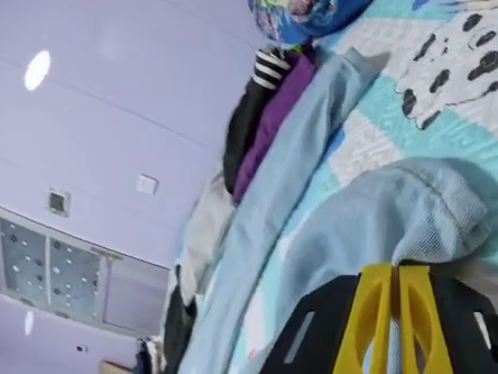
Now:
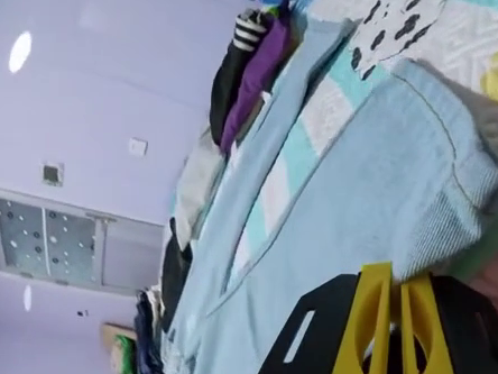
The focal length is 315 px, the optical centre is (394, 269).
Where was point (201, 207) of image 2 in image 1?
[208, 260]
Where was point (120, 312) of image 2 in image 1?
[120, 352]
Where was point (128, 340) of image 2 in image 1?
out of view
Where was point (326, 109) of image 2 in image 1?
[371, 163]
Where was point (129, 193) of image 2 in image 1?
[136, 232]
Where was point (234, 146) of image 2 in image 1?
[250, 193]
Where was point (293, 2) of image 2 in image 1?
[318, 40]
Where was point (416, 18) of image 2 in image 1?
out of view
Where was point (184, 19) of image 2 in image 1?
[201, 56]
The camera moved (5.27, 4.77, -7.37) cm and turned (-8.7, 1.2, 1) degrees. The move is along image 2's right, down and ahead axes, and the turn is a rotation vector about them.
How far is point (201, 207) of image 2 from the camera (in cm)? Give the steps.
In image 1: (208, 260)
Lens distortion: too large to triangulate
Estimated depth ≈ 73.4 cm
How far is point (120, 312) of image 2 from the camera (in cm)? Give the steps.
In image 1: (120, 352)
Lens distortion: too large to triangulate
Estimated depth ≈ 204.0 cm
